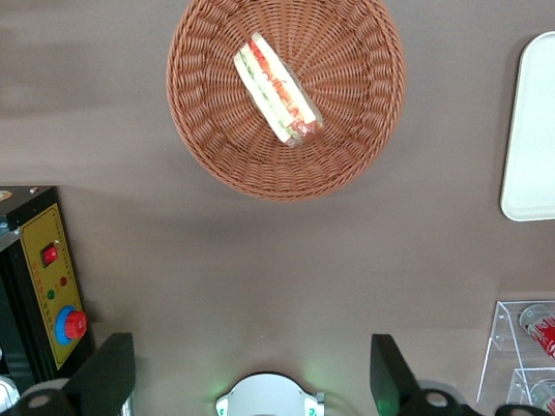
Input: What is the distance between the camera and the surface at (352, 71)?
Output: 52.4 cm.
Input: Find which of the surface at (482, 28) and the surface at (340, 279) lies farther from the camera.
Output: The surface at (340, 279).
Input: Is distance camera to the surface at (327, 342) smaller than 40 cm? (yes/no)
Output: No.
Input: How far into the scene is the surface at (114, 9), counting from the camera?
Output: 51.9 cm.
Input: Depth to the surface at (324, 221), please.
Output: 62.0 cm.
Input: What distance is the surface at (389, 205) from the camera at?
Output: 60.8 cm.
Input: dist the surface at (389, 205) to the surface at (324, 221)?
Output: 10.2 cm.
